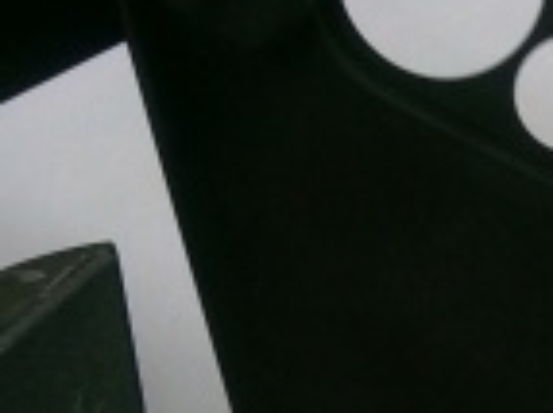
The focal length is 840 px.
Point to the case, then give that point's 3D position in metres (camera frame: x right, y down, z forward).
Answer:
(446,364), at (0.026, 0.024, 0.126)

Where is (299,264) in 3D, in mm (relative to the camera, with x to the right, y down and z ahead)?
(4, 9, 127)

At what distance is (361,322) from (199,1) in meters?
0.051

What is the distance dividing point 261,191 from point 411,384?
0.038m

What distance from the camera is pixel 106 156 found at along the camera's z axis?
400 millimetres

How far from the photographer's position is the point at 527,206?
0.114 meters

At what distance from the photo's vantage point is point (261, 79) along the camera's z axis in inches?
4.65

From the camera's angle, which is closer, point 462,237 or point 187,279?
point 462,237

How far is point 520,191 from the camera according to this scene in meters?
0.114

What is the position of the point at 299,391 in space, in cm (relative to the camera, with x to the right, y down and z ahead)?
(0.4, 3.0, 13.6)

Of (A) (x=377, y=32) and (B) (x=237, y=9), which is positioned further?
(A) (x=377, y=32)

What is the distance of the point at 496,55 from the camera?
366 millimetres

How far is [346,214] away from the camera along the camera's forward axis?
0.401 ft

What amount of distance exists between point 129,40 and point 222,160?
0.77 inches

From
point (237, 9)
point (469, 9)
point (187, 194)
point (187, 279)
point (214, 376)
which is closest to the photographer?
point (237, 9)

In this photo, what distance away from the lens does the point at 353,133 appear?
11.8cm

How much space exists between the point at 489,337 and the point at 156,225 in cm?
24.7

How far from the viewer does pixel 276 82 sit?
0.118 metres
